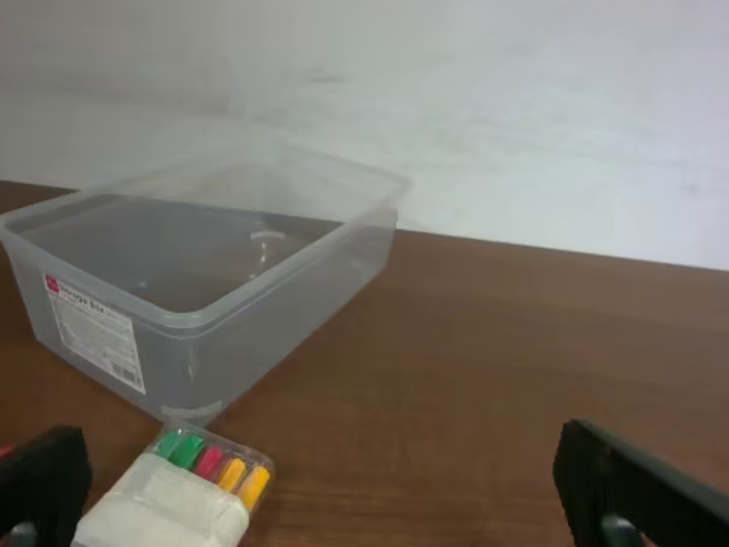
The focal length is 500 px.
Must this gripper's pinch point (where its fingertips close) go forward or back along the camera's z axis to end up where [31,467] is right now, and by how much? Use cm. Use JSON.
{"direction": "back", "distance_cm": 2.2}

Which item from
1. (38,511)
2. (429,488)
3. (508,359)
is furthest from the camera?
(508,359)

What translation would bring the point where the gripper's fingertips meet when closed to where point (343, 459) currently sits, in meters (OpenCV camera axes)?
(-0.005, 0.082, 0.210)

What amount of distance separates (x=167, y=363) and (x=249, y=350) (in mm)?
60

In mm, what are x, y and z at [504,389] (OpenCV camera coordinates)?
(108, 90, 390)

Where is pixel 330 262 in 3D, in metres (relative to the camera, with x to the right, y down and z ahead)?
(-0.026, -0.009, 0.371)

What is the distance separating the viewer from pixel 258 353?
329mm

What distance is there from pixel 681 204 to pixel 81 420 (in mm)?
675

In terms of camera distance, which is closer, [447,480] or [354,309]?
[447,480]

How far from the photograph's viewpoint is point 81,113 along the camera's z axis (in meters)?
0.569

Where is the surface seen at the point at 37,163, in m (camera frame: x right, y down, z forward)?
(-0.420, -0.142, 0.598)

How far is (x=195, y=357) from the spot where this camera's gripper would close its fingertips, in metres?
0.186

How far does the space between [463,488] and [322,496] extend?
8.7 centimetres

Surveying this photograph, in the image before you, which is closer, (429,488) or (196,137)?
(429,488)

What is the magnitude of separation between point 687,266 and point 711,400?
29.9 cm

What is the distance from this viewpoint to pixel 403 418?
34.5 cm

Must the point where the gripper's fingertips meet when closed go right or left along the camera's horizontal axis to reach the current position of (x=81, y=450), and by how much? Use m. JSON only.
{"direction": "left", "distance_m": 0.045}

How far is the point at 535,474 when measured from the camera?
0.320 metres

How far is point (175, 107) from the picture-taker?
56.8cm

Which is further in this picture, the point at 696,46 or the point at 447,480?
the point at 696,46

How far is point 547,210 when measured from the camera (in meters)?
0.631

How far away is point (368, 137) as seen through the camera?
588 millimetres

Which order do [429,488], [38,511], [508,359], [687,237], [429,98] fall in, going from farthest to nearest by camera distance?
[687,237] → [429,98] → [508,359] → [429,488] → [38,511]

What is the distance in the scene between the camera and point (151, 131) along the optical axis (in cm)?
58.0

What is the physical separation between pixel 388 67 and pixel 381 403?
377 mm

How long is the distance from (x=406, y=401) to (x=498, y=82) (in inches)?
15.08

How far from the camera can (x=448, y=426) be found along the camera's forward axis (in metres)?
0.345
